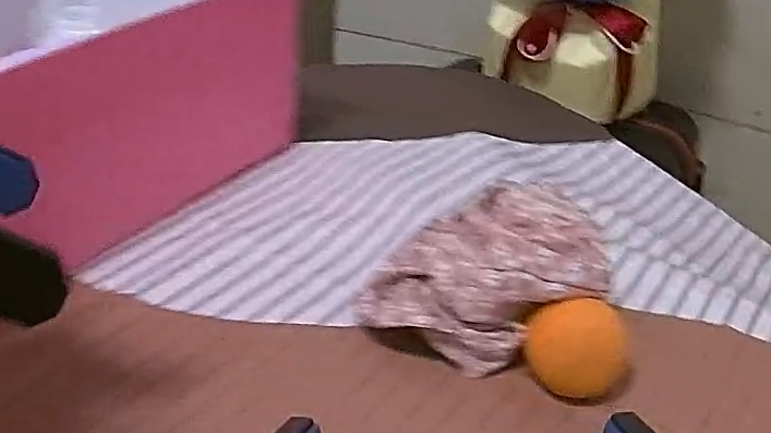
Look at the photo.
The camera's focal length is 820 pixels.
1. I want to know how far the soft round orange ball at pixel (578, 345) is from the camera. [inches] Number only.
12.0
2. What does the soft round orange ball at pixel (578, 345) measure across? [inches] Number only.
1.6
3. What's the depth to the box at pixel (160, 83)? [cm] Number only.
37.2
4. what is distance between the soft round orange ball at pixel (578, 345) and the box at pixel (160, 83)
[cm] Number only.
23.3
